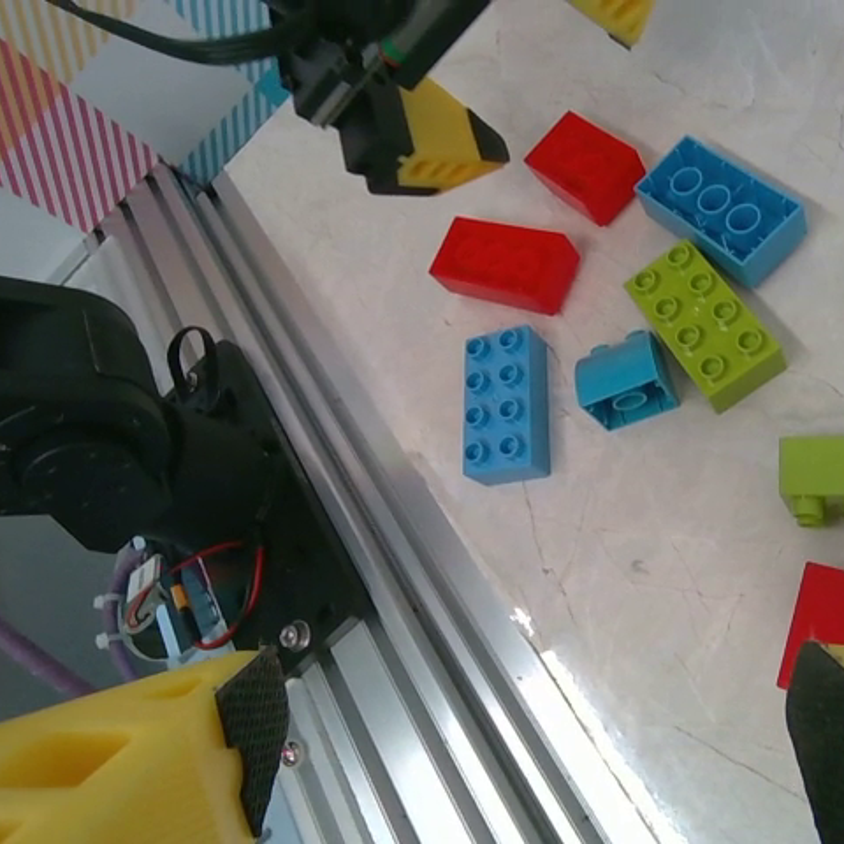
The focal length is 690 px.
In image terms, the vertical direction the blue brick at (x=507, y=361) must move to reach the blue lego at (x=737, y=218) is up.
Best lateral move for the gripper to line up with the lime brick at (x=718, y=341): right.
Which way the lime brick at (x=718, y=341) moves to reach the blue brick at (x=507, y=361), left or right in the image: left.
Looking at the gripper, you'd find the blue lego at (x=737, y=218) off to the right in this shot.
